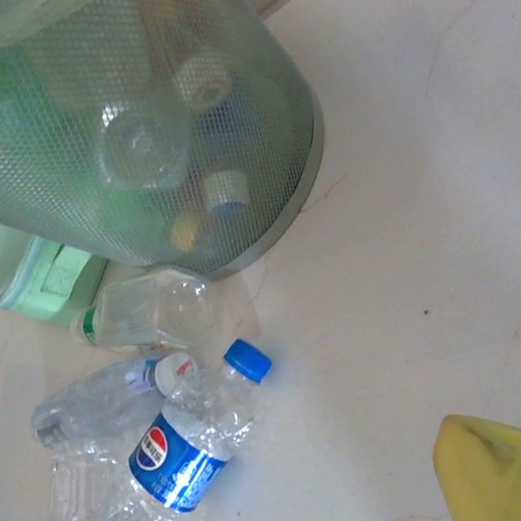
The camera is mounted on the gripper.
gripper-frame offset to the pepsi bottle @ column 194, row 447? 0.4 inches left, then 5.9 inches down, then 5.2 inches forward
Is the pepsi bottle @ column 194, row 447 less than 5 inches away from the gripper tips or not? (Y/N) N
